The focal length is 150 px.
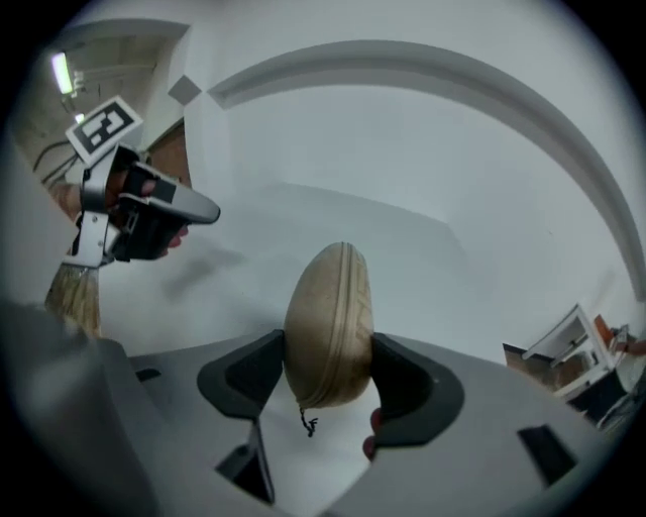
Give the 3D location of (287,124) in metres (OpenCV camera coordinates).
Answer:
(-0.226, -0.826, 0.754)

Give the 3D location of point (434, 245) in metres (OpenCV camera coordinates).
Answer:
(0.384, -0.043, 0.461)

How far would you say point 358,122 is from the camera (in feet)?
2.014

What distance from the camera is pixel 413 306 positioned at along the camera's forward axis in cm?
26.0

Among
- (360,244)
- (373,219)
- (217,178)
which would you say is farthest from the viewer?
(217,178)

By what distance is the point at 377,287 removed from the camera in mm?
295

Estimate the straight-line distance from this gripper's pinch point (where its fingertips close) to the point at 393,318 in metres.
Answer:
0.185

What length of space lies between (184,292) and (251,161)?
45.02 inches

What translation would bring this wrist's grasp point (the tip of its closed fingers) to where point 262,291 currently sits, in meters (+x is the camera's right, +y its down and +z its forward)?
(-0.106, 0.008, 0.163)

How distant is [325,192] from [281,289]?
71.5 cm

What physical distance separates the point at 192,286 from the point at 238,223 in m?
0.281

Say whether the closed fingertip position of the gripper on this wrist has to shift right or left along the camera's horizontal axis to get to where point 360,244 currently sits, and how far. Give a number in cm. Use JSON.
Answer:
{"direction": "right", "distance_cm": 11.1}

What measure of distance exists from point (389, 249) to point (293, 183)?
832mm

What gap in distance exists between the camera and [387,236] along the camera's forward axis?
47.2cm

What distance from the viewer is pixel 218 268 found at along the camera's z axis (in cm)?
30.5

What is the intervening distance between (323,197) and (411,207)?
1.541ft

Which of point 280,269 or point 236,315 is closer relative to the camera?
point 236,315

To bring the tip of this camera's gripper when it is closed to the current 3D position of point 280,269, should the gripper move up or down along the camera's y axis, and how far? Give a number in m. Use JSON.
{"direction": "up", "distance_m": 0.030}

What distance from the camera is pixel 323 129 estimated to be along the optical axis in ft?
2.299

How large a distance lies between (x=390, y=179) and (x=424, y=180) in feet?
0.572

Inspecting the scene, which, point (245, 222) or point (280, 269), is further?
point (245, 222)

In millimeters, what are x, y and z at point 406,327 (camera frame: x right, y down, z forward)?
(136, 114, 222)

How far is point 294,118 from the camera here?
2.356 ft

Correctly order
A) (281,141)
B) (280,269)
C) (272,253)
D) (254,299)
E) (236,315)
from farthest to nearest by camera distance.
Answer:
1. (281,141)
2. (272,253)
3. (280,269)
4. (254,299)
5. (236,315)

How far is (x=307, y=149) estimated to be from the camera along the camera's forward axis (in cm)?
80.1

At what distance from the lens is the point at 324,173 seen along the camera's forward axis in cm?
84.0

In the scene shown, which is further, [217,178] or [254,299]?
[217,178]
